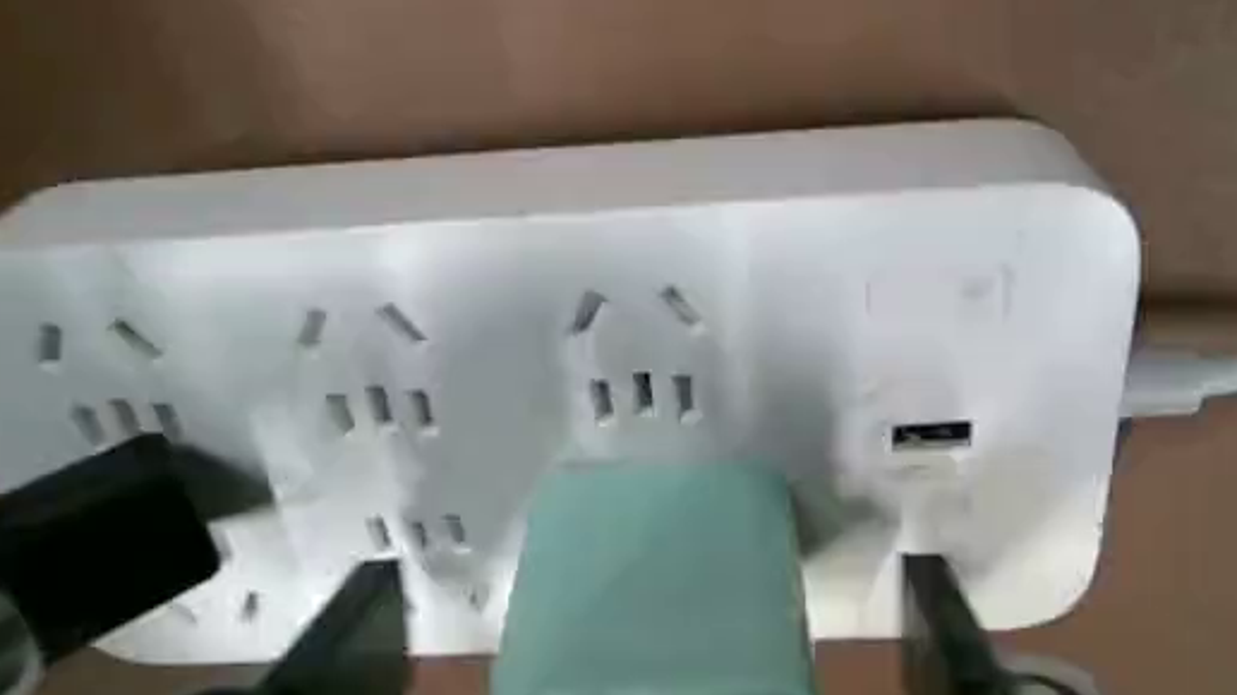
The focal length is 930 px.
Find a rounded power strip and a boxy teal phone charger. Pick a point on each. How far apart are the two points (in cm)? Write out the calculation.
Rounded power strip: at (540, 363), depth ≈ 13.9 cm
Boxy teal phone charger: at (648, 638), depth ≈ 11.7 cm
Difference across the image ≈ 3.7 cm
Depth difference = 13.9 − 11.7 = 2.2 cm
Straight-line distance = √(difference across the image² + depth difference²) = √(3.7² + 2.2²) = 4.3 cm
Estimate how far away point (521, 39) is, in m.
0.145
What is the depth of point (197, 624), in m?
0.165
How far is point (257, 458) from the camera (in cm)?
14.7
